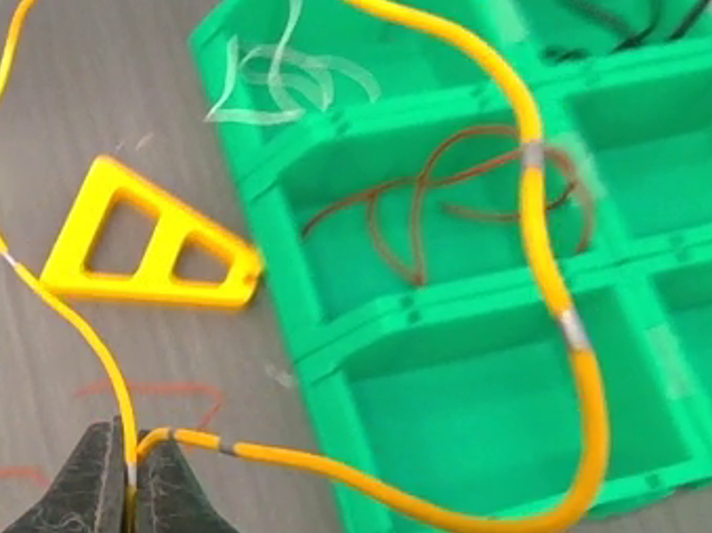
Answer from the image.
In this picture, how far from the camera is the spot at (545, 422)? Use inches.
22.6in.
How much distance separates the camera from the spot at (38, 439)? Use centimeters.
49.6cm.
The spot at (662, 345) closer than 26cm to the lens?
Nope.
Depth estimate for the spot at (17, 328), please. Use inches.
20.6in.
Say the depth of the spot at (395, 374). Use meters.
0.565m.
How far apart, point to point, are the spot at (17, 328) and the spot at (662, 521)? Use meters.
0.395m.
